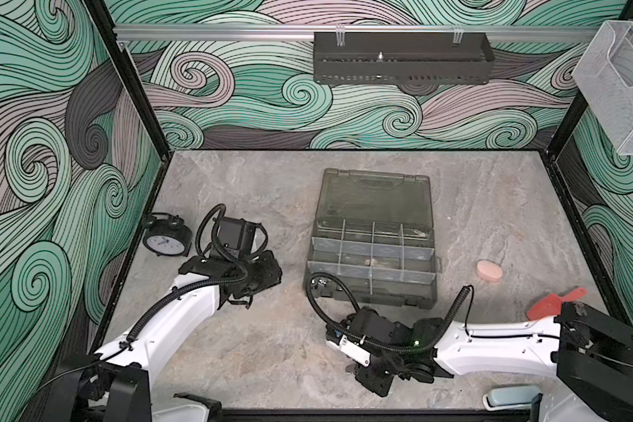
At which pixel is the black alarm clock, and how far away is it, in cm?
(166, 235), 94.9 cm
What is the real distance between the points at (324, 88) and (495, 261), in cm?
63.1
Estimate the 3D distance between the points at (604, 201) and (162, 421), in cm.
107.6
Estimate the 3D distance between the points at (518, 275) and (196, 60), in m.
0.960
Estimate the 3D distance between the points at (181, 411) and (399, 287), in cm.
52.3
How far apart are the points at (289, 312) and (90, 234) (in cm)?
48.1
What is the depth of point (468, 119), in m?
1.198
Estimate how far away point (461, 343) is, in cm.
55.9
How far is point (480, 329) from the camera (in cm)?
55.4
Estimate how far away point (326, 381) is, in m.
0.821
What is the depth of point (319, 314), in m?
0.680
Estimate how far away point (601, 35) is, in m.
0.914
